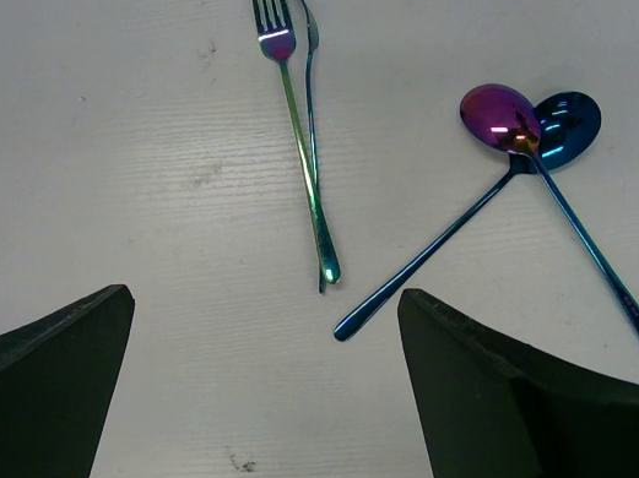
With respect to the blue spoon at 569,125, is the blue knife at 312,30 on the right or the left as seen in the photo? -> Left.
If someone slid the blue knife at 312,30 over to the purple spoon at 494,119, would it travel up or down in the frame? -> Down.
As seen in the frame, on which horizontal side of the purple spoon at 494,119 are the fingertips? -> Left.
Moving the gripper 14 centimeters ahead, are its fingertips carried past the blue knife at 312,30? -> No.
